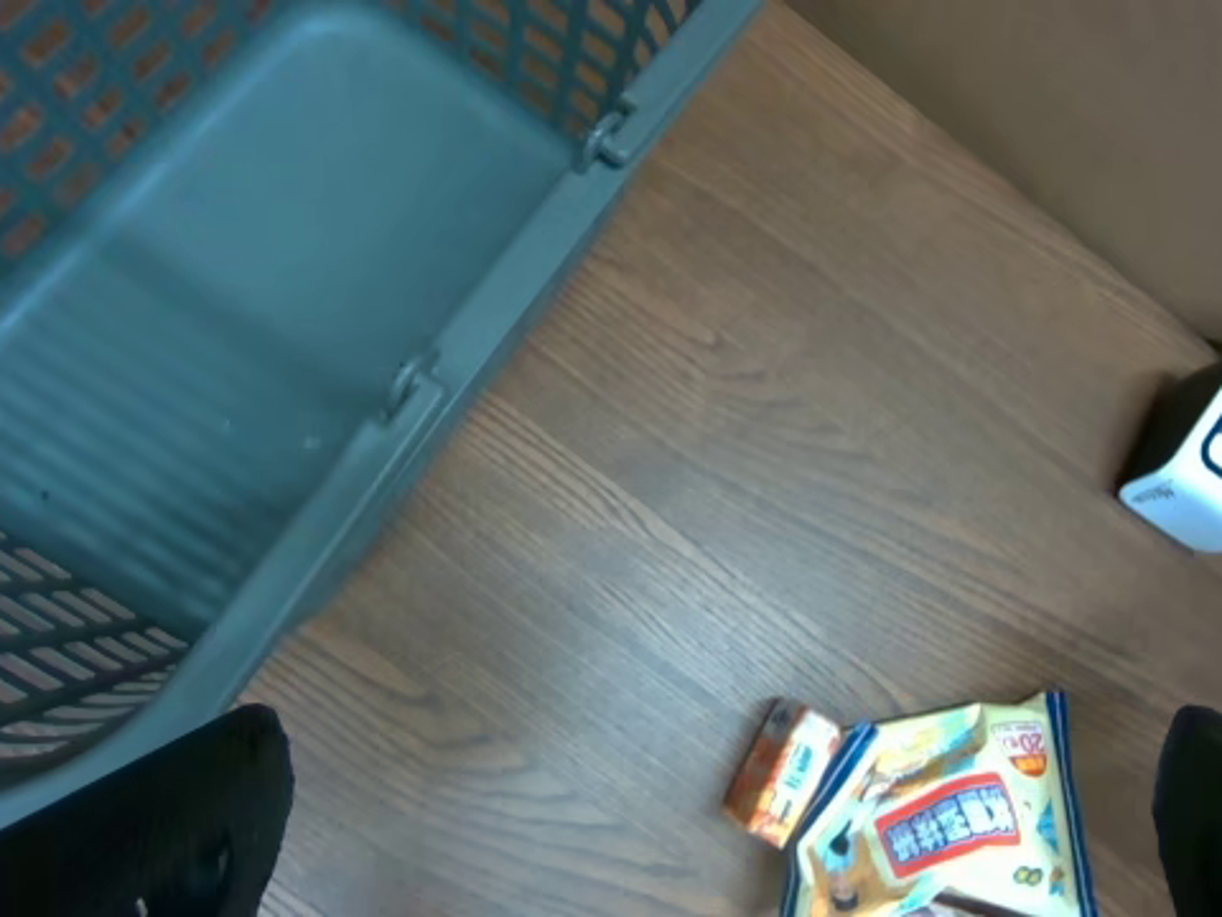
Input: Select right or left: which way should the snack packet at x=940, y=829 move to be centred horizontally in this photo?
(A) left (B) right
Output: (A) left
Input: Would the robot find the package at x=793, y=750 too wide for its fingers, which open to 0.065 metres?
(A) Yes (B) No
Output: (B) No
